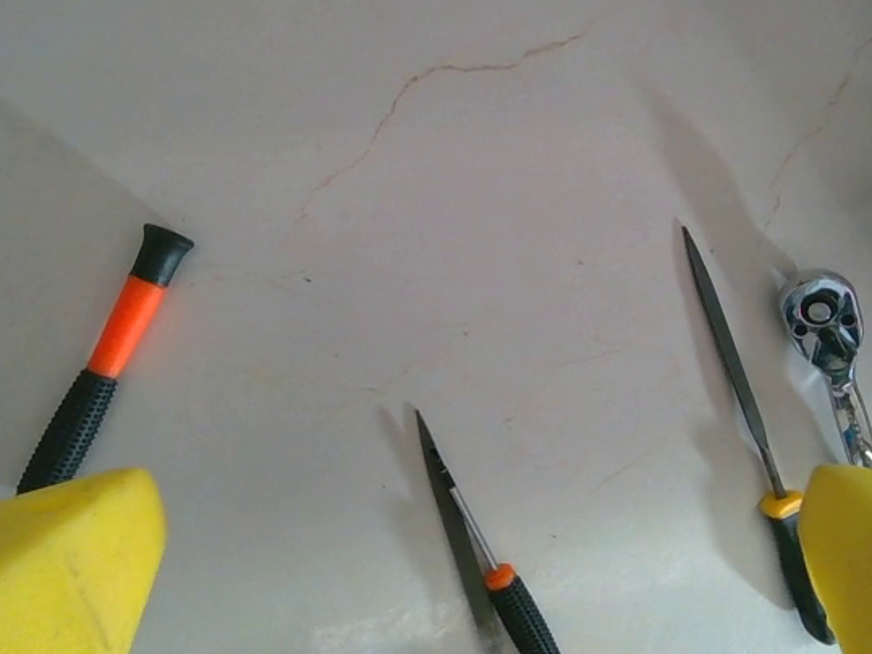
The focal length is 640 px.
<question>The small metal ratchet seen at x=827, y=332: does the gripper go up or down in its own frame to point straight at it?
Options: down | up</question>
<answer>down</answer>
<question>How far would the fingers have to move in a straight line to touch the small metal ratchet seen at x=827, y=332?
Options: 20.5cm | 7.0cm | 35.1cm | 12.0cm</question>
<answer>20.5cm</answer>
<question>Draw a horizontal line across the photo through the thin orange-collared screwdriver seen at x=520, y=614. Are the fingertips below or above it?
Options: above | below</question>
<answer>above</answer>
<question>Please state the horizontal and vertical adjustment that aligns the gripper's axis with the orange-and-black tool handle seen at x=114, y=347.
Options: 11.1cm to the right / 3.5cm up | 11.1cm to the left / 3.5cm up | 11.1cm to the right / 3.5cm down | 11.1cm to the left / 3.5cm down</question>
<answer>11.1cm to the left / 3.5cm down</answer>
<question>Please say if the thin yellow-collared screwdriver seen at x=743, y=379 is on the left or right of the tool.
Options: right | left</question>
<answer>right</answer>
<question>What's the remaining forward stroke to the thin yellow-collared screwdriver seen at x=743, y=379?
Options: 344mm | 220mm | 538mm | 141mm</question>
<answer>141mm</answer>
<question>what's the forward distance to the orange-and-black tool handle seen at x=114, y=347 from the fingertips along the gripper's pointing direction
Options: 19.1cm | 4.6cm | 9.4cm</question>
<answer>9.4cm</answer>
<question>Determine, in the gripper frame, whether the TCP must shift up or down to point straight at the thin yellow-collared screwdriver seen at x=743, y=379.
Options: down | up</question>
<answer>down</answer>
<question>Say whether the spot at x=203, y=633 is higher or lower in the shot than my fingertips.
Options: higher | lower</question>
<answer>lower</answer>
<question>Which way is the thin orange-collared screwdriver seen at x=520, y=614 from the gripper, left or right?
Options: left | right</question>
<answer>right</answer>
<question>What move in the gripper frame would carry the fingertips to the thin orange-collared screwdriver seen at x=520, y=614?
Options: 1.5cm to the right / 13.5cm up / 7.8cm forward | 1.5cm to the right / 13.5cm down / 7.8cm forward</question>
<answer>1.5cm to the right / 13.5cm down / 7.8cm forward</answer>
